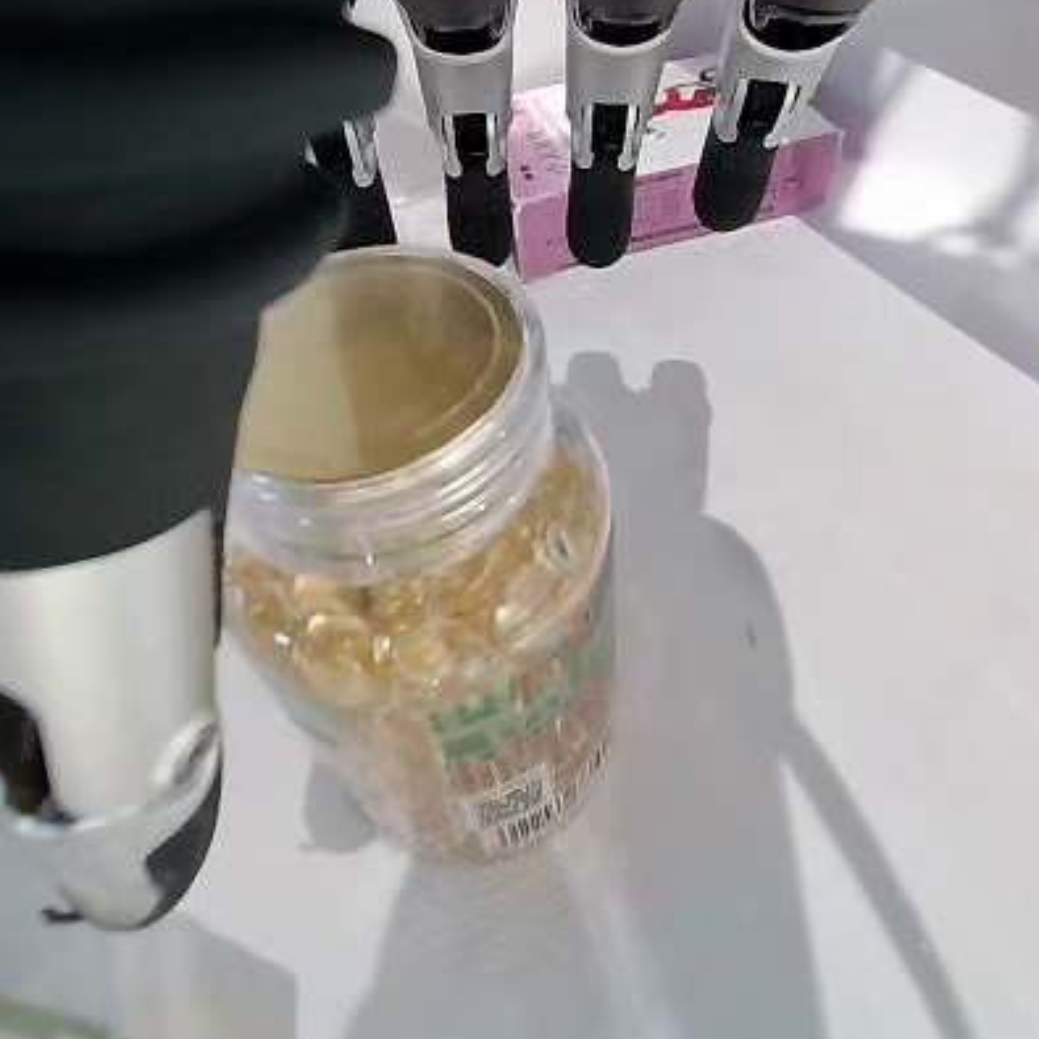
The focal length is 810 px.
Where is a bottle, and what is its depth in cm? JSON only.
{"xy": [453, 674], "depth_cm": 10.1}
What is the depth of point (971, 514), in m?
0.179
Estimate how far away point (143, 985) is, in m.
0.138
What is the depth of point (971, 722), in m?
0.151
